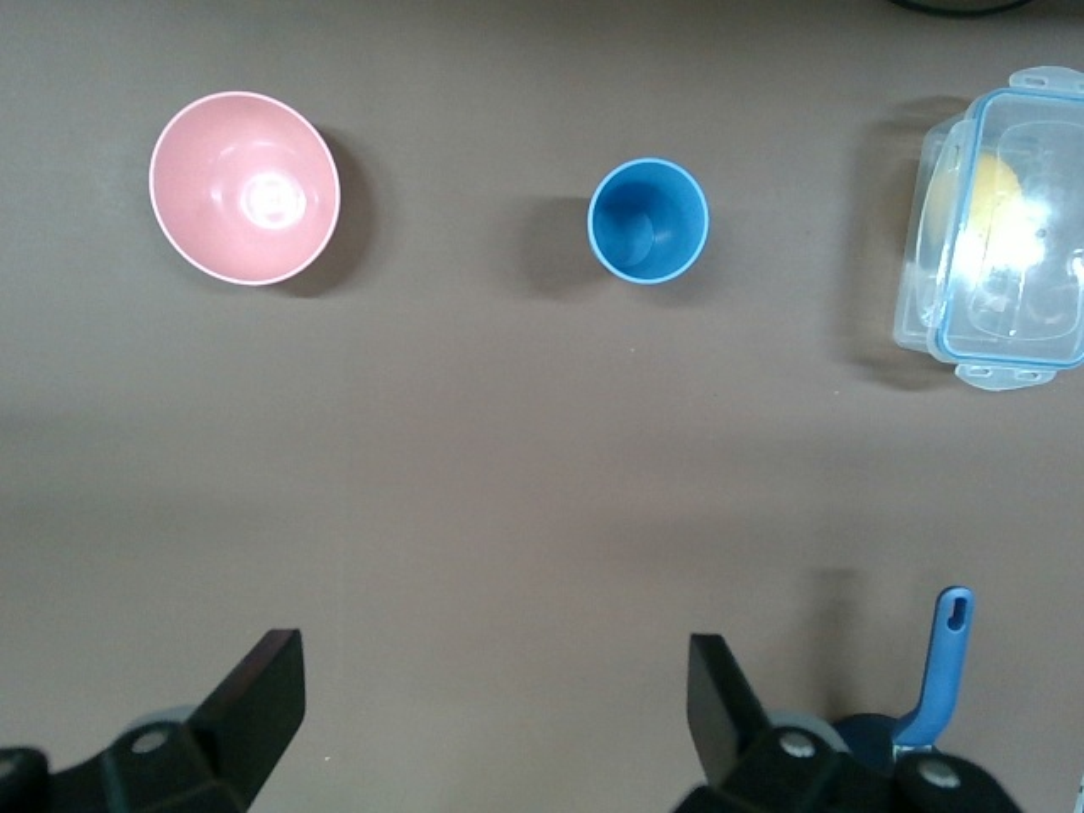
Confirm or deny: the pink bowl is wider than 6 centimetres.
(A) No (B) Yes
(B)
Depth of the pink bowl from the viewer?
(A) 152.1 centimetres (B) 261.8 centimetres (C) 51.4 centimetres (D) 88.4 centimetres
(C)
